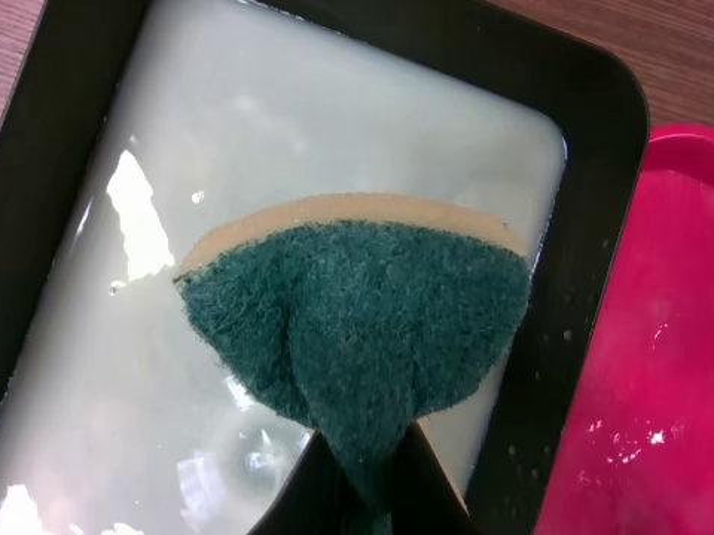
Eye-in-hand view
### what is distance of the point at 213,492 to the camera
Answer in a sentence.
In this image, the depth of the point at 213,492 is roughly 179 mm.

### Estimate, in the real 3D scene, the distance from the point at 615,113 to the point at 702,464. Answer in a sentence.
The point at 702,464 lies at a distance from the point at 615,113 of about 151 mm.

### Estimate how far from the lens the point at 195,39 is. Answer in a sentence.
The point at 195,39 lies at roughly 182 mm from the camera.

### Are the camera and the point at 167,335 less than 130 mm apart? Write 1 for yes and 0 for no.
0

